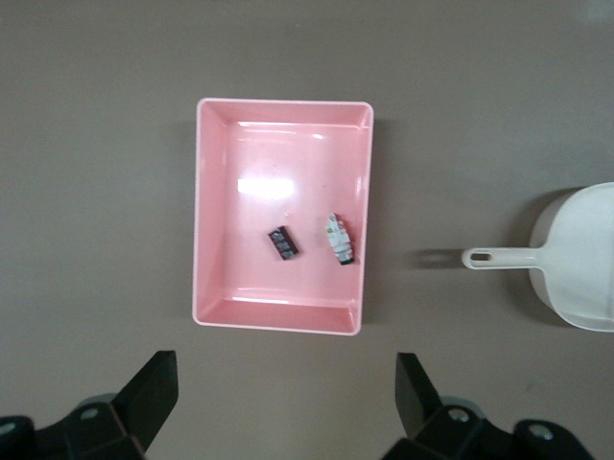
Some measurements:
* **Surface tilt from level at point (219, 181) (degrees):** 83
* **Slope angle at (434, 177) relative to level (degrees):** 0
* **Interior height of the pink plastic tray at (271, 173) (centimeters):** 9.5
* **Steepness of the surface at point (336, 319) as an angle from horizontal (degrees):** 83
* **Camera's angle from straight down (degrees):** 5
